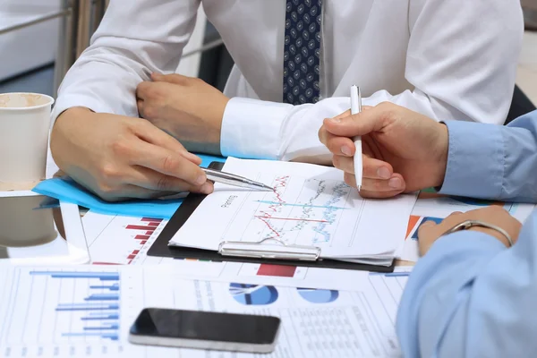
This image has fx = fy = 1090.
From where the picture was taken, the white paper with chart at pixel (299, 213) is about 111.8 cm away.
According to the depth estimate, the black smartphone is 89.6 cm from the camera.
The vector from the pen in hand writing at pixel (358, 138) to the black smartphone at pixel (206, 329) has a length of 34.3 cm.
